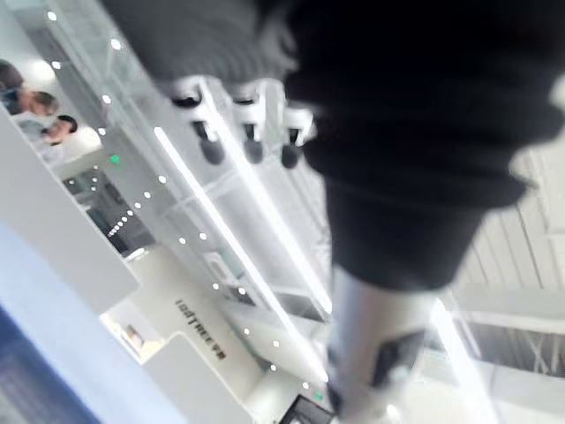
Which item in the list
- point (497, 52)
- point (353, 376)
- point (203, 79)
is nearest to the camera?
point (497, 52)

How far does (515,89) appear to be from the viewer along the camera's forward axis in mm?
39

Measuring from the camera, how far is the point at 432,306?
0.196ft

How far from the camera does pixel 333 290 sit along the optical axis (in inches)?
3.25

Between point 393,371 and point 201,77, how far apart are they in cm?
10.1

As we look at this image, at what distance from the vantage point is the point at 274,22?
0.155 feet

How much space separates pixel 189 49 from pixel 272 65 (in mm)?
18

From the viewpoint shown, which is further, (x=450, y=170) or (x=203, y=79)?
(x=203, y=79)

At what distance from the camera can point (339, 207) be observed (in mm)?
55

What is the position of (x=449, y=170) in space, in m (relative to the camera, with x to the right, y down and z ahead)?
(0.027, -0.008, 0.044)

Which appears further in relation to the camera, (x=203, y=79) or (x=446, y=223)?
(x=203, y=79)

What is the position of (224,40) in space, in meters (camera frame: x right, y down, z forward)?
(-0.013, -0.036, 0.054)

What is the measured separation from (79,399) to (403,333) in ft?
0.721

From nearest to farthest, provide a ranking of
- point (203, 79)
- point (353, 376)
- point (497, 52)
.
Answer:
point (497, 52), point (203, 79), point (353, 376)

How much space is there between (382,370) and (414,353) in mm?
11

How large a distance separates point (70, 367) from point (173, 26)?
0.828 feet

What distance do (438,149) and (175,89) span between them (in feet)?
0.214

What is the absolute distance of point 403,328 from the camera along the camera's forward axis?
0.065 m

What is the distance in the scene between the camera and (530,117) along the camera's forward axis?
41 millimetres

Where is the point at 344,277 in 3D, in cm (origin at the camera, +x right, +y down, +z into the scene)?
(1.4, 1.5, 6.7)

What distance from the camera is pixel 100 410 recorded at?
0.629ft

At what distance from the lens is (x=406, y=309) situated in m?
0.061

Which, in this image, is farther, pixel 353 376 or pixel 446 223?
pixel 353 376
